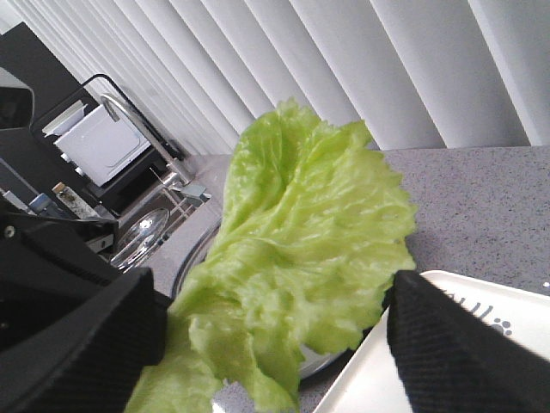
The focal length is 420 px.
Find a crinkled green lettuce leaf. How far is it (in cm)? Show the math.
Position in the image: (306, 253)
Endpoints: (247, 391), (361, 121)
Apparent span = sqrt((361 - 247)^2 + (391 - 121)^2) = 293 px
Actual span: about 9.6 cm
Depth = focal length * actual span / apparent span = 420 * 9.6 / 293 = 13.8 cm
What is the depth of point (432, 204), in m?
0.566
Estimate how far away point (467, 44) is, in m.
0.542
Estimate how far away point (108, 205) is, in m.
1.746
